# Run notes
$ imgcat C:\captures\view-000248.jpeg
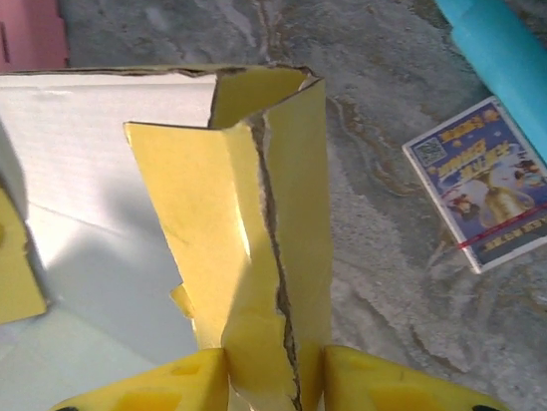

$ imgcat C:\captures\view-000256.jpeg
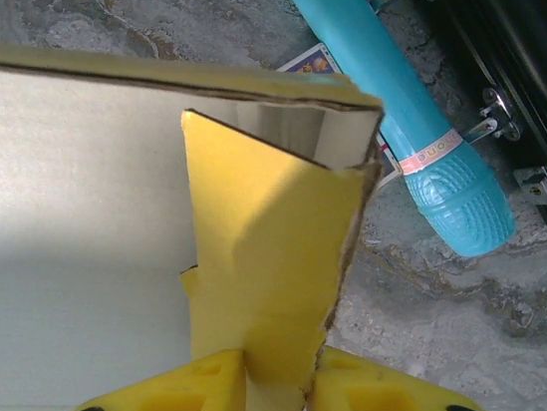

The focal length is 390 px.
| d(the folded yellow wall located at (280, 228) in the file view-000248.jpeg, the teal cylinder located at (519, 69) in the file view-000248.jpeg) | 22 centimetres |
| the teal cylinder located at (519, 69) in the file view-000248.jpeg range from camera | 22 centimetres |
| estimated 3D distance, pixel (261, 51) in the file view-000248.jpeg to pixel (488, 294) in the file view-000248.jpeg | 23 centimetres |
